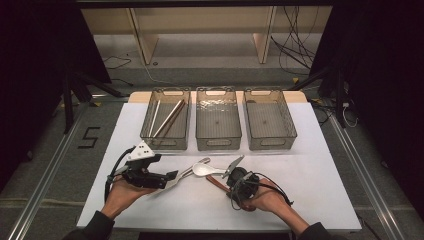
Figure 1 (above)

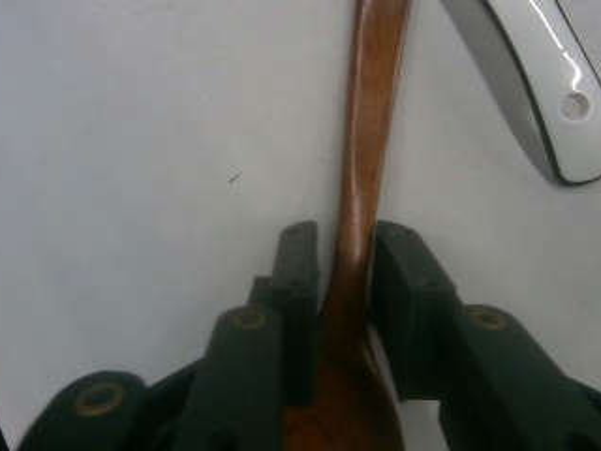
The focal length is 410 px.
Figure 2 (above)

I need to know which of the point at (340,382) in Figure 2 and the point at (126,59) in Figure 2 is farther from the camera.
the point at (126,59) in Figure 2
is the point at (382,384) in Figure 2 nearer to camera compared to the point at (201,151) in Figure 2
yep
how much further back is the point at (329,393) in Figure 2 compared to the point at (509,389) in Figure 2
4.0 cm
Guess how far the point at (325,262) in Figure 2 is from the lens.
10.2 cm
